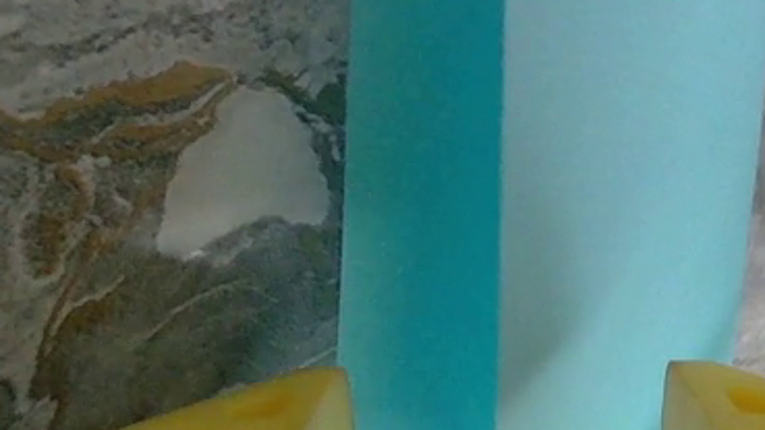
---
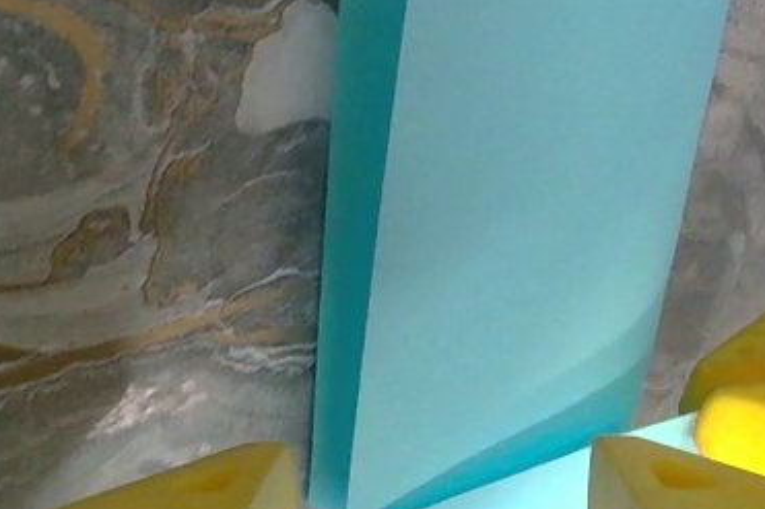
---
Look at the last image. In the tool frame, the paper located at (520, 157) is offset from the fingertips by 0.013 m to the right, 0.021 m up and 0.045 m forward.
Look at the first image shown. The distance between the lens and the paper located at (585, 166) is 0.101 m.
